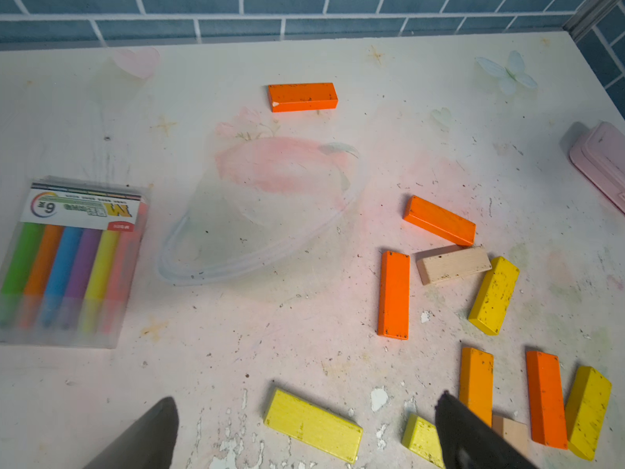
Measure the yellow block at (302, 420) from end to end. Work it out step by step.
True span: about 8.8 cm
Edge pixels: (269, 406), (359, 445)
Apparent span = sqrt((359 - 269)^2 + (445 - 406)^2) = 98 px
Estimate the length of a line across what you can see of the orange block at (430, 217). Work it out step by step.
True span: about 9.2 cm
Edge pixels: (406, 206), (474, 237)
Apparent span = sqrt((474 - 406)^2 + (237 - 206)^2) = 75 px
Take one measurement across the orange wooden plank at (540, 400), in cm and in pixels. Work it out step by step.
True span: about 3.6 cm
Edge pixels: (529, 401), (562, 399)
Apparent span = sqrt((562 - 529)^2 + (401 - 399)^2) = 33 px
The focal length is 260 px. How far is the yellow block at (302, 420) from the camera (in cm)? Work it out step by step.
Depth = focal length * true span / apparent span = 260 * 8.8 / 98 = 23.3 cm
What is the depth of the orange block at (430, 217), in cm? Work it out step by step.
Depth = focal length * true span / apparent span = 260 * 9.2 / 75 = 31.9 cm
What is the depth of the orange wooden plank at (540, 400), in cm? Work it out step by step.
Depth = focal length * true span / apparent span = 260 * 3.6 / 33 = 28.4 cm
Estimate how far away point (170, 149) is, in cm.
30.4
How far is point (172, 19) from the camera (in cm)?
35.1
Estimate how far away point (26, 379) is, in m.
0.223
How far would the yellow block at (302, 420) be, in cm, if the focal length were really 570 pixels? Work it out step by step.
Depth = focal length * true span / apparent span = 570 * 8.8 / 98 = 51.2 cm
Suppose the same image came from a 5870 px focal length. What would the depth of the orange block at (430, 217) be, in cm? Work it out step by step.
Depth = focal length * true span / apparent span = 5870 * 9.2 / 75 = 720.1 cm
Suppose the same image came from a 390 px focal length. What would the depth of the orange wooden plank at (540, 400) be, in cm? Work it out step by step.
Depth = focal length * true span / apparent span = 390 * 3.6 / 33 = 42.5 cm
